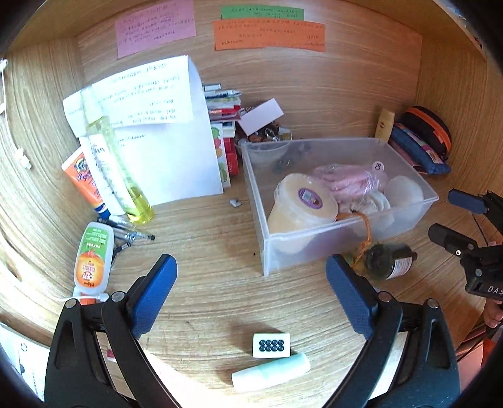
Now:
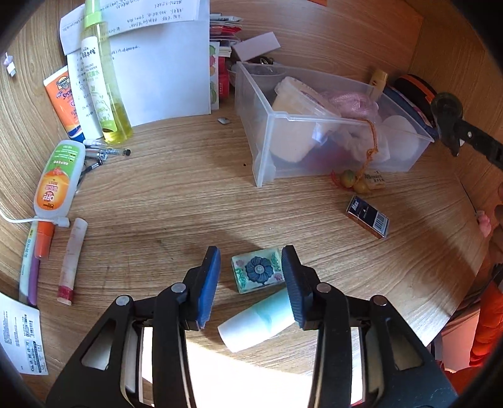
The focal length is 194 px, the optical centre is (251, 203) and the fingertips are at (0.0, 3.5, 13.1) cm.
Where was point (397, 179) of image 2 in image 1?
[400, 241]
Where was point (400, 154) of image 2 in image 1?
[405, 215]
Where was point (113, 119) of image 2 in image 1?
[134, 205]
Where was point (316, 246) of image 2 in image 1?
[310, 325]
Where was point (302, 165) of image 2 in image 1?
[304, 253]
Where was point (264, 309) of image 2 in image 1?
[265, 368]
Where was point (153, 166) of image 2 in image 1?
[176, 253]
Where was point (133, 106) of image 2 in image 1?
[151, 188]
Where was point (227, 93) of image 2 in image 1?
[236, 169]
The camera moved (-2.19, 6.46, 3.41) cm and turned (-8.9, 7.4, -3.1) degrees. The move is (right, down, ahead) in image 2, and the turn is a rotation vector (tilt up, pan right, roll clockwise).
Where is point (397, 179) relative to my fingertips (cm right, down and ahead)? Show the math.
In image 1: (400, 241)
Lens distortion: noticeable, but triangulation still works here
With the camera's turn undone = (400, 241) rotated by (8.9, -7.4, 3.1) degrees = (360, 215)
Shift in x = 360 - 397 = -37 px
Pixels from centre = 360 - 251 = 109 px
Depth = (focal length × move right - pixels from centre × move ahead) / shift = (194 × (-2.19) - 109 × 3.41) / (-37) = (-424.86 - 371.69) / (-37) = -796.55 / (-37) = 21.5 cm
Right of the camera ≈ 20.5 cm
Down from the camera ≈ -3.3 cm
From the fingertips = (right, down, depth) - fingertips = (20.5, -3.3, 21.5) - (0.0, 3.5, 13.1) = (20.5, -6.8, 8.4) cm
Between the fingers? no
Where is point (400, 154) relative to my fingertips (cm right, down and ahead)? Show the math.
In image 1: (405, 215)
Lens distortion: too large to triangulate
Depth ≈ 18.8 cm
Right of the camera ≈ 19.0 cm
Down from the camera ≈ -6.2 cm
From the fingertips = (right, down, depth) - fingertips = (19.0, -6.2, 18.8) - (0.0, 3.5, 13.1) = (19.0, -9.7, 5.7) cm
Between the fingers? no
